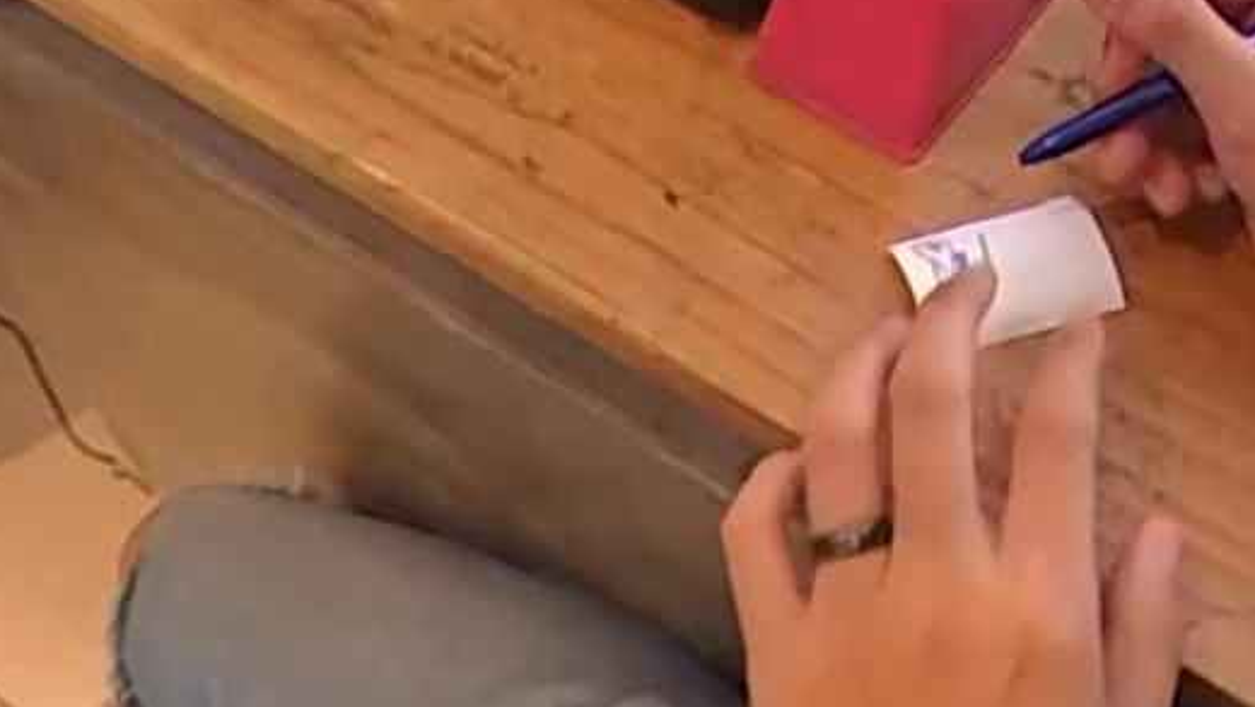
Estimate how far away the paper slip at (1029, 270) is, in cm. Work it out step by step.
Edge pixels: (913, 301), (1108, 244)
True size ≈ 5.6 cm
Size in the image = √((1108 - 913)² + (301 - 244)²) = 203 px
Focal length ≈ 1520 px
Distance from the camera = focal length · true size / size in the image = 1520 · 5.6 / 203 = 41.9 cm
